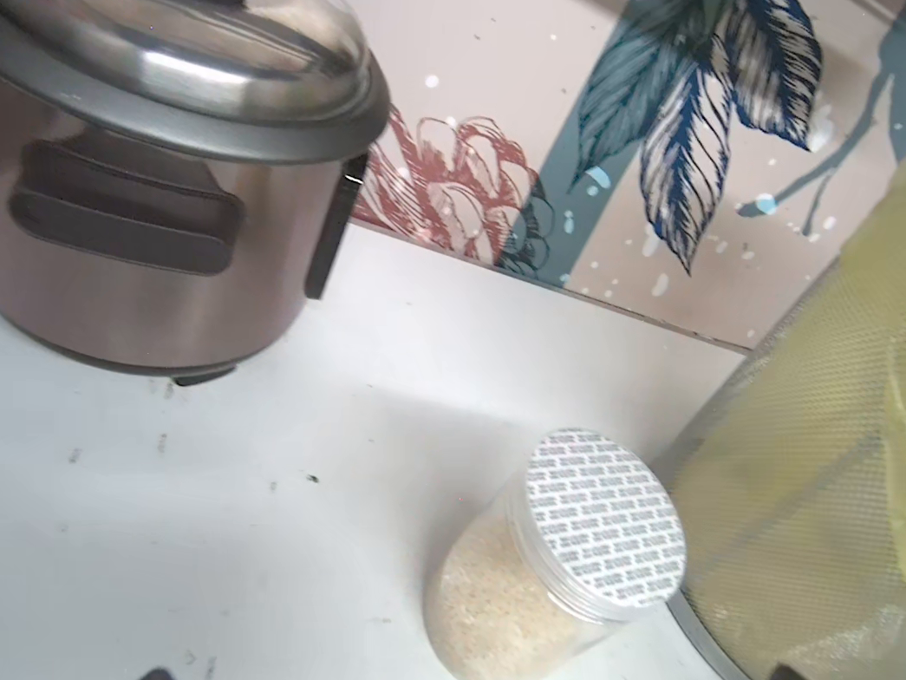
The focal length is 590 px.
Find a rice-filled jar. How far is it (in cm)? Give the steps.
Pixel: (565, 563)
Edges: (482, 512), (619, 628)
Size in the image = √((619 - 482)² + (628 - 512)²) = 180 px
Actual size ≈ 7.6 cm
Distance = focal length · actual size / size in the image = 590 · 7.6 / 180 = 24.9 cm
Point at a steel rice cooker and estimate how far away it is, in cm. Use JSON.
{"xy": [160, 79], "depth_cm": 22.1}
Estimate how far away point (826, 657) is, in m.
0.339
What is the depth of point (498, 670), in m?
0.292
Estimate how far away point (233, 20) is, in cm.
25.4
